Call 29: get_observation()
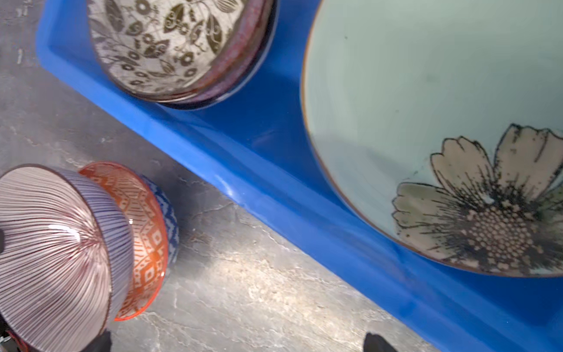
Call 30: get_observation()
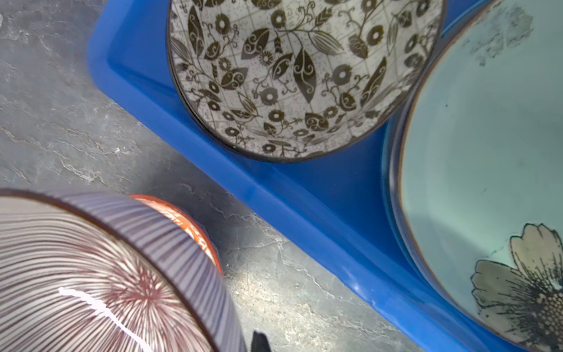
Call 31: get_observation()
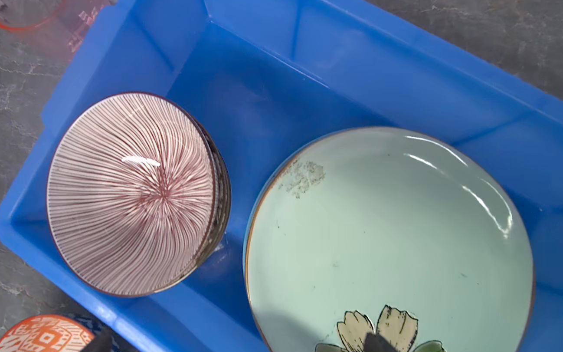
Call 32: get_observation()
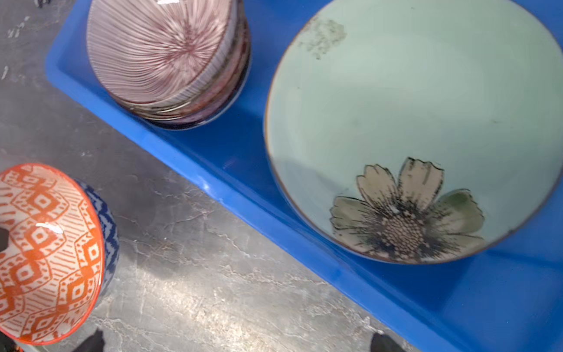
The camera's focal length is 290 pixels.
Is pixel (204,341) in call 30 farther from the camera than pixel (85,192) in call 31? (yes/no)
no
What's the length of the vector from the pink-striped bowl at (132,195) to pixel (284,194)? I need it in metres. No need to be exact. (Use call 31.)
approximately 0.12 meters
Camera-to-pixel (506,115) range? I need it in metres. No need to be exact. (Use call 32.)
approximately 0.23 meters
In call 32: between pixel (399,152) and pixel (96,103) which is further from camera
pixel (399,152)
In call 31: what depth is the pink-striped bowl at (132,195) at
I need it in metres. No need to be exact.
approximately 0.21 meters
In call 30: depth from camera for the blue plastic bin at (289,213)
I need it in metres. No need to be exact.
approximately 0.13 meters
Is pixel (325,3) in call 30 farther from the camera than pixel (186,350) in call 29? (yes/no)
no
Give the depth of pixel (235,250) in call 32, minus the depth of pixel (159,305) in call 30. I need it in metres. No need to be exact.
0.15 meters
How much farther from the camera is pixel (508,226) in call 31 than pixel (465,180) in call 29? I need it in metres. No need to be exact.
0.05 meters
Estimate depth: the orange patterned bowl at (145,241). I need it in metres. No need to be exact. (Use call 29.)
approximately 0.19 meters
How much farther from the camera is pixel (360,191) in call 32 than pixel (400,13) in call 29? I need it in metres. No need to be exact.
0.05 meters
